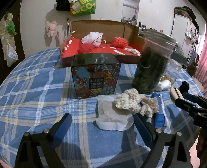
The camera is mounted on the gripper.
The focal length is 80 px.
How far is the point at <144, 64> from where the picture was taken?
=> approximately 5.2 inches
How far is the crumpled white tissue seen at <110, 116> from me, looking through this camera?
=> approximately 4.2 inches
I'm checking: the point at <108, 104> further than 3.1 inches from the camera?
=> yes
How far from the camera would you say the point at <103, 63> is?
=> approximately 4.2 inches
I'd like the distance from the camera to the cardboard box seen at <131, 31>.
=> approximately 15.4 inches
the depth at the patterned tin seen at <95, 78>?
=> approximately 4.7 inches
Compute the depth of the point at <74, 140> in camera coordinates.
=> approximately 3.4 inches
